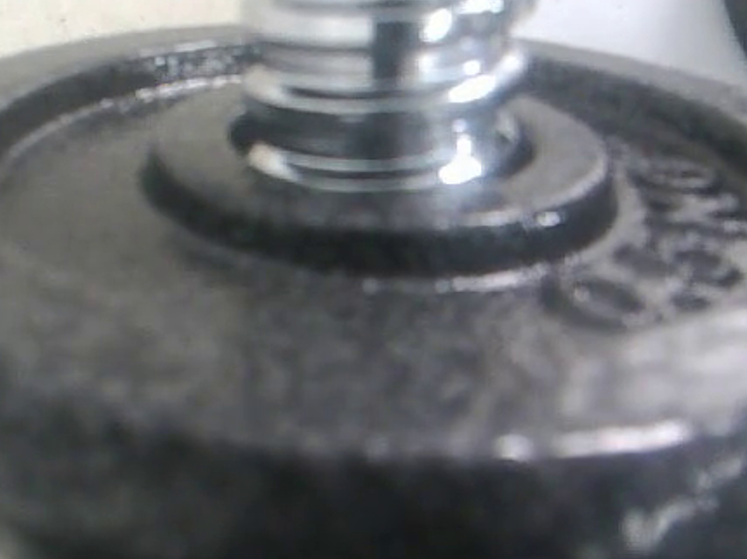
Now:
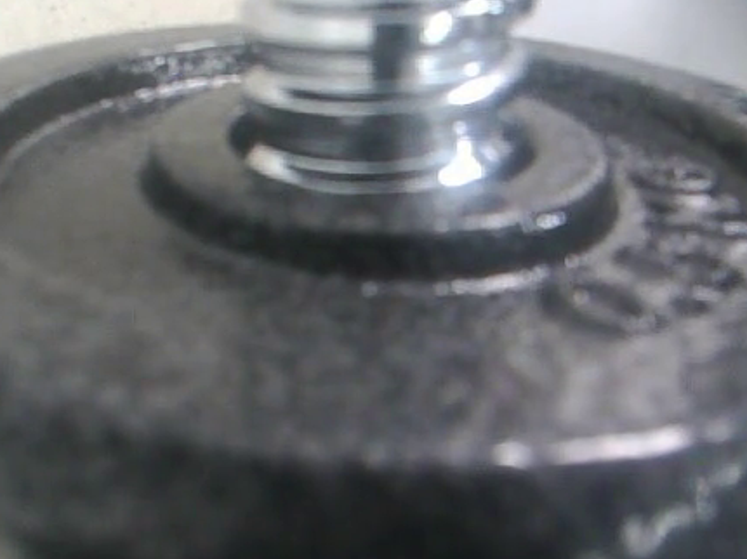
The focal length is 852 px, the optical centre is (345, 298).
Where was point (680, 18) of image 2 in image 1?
[684, 34]
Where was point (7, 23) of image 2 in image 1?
[17, 34]
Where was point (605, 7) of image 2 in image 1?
[610, 23]
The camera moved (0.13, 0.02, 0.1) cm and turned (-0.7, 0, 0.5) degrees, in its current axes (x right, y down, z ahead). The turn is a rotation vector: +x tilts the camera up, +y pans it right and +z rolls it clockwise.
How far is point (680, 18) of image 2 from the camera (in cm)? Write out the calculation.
In image 1: (684, 34)
Lens distortion: small
Corrected for the turn = (684, 34) rotated by (0.7, 0, -0.5) degrees = (683, 20)
Parallax in x = 683 - 680 = 3 px, too small to triangulate
Estimated depth: about 21.5 cm
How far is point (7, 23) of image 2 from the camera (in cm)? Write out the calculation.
In image 1: (17, 34)
Lens distortion: small
Corrected for the turn = (17, 34) rotated by (0.7, 0, -0.5) degrees = (13, 25)
Parallax in x = 13 - 7 = 6 px, too small to triangulate
Estimated depth: about 21.5 cm
